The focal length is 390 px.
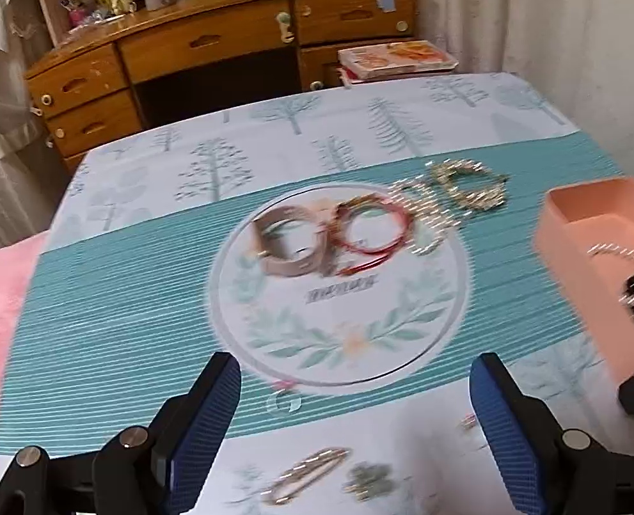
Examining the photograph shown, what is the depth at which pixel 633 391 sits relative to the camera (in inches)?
4.61

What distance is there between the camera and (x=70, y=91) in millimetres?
923

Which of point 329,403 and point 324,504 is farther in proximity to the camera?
point 329,403

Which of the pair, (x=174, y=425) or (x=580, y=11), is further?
(x=580, y=11)

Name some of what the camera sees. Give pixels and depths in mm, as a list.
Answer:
- flower charm (369, 481): 194 mm
- pink tray (564, 235): 239 mm
- gold hair clip (305, 475): 201 mm
- wooden desk (225, 36): 918 mm
- counter (289, 145): 423 mm

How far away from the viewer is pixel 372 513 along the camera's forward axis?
0.593 ft

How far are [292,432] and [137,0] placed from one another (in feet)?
4.798

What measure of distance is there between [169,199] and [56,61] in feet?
2.998

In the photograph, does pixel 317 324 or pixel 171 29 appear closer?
pixel 317 324

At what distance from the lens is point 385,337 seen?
25.4 cm

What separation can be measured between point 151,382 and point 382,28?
1041 millimetres

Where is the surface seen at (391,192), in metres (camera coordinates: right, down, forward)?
(0.067, -0.058, 0.346)

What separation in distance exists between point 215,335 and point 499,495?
21.4cm

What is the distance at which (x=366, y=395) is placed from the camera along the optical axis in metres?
0.229

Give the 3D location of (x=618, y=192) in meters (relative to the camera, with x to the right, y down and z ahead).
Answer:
(0.268, -0.059, 0.274)

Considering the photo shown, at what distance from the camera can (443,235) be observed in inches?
12.07

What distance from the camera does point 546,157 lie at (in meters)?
0.362

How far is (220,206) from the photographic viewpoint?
1.208ft
